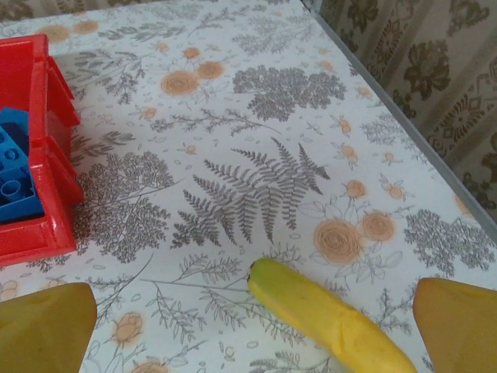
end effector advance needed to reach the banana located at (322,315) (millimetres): 63
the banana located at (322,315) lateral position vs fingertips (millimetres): right 41
